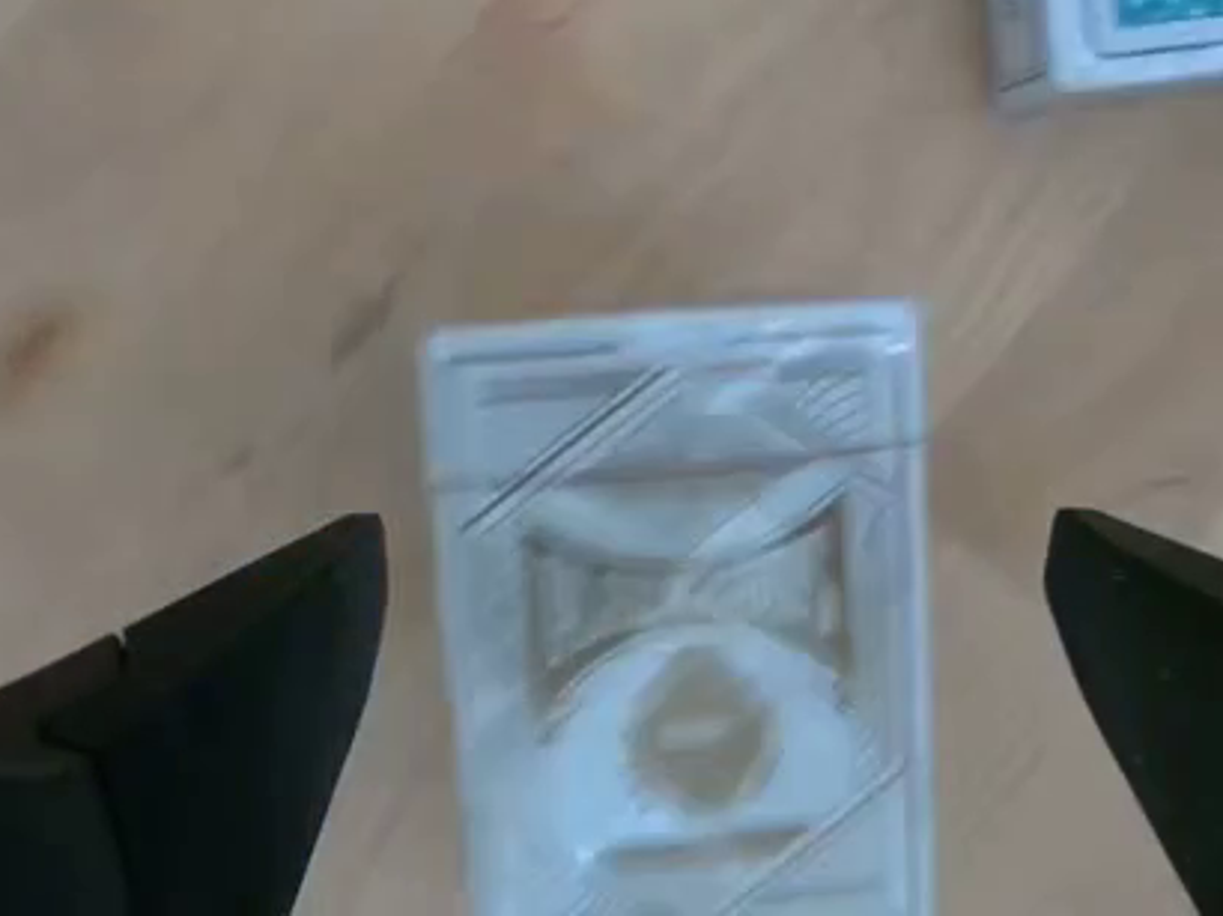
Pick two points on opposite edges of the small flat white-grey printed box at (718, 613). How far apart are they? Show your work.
Real size ~ 6.9 cm
Edges: (443, 621), (929, 607)
Size in the image = sqrt((929 - 443)**2 + (621 - 607)**2) = 486 px
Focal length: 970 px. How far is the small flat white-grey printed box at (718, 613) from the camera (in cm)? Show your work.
Distance from the camera = focal length * real size / size in the image = 970 * 6.9 / 486 = 13.8 cm
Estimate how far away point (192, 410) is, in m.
0.139
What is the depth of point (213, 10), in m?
0.134
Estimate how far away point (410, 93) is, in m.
0.138
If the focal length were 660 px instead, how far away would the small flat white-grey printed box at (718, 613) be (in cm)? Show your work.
Distance from the camera = focal length * real size / size in the image = 660 * 6.9 / 486 = 9.4 cm
